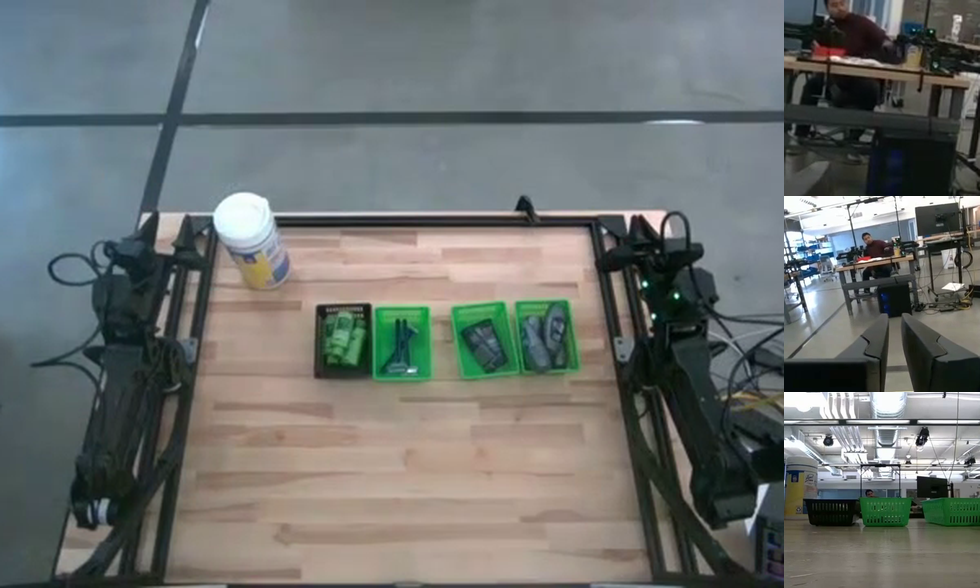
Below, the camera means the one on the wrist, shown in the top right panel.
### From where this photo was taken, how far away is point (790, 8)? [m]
Roughly 5.274 metres.

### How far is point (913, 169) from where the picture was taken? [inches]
Point (913, 169) sits about 92.1 inches away.

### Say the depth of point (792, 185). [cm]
About 9.1 centimetres from the camera.

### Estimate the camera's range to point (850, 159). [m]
That's 2.948 metres.

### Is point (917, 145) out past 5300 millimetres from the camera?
no

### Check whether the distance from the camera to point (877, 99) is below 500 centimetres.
yes

